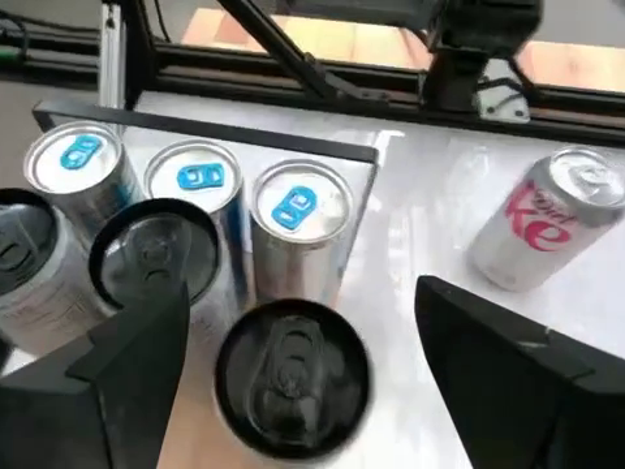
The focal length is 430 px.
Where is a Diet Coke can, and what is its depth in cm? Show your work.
Location: (550, 222)
Endpoints: (480, 270), (610, 166)
Apparent size = sqrt((610 - 480)^2 + (270 - 166)^2) = 166 px
Real size: about 12.3 cm
Depth = focal length * real size / apparent size = 430 * 12.3 / 166 = 31.9 cm
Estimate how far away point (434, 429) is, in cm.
31.4
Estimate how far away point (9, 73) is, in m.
0.546
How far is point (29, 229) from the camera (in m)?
0.176
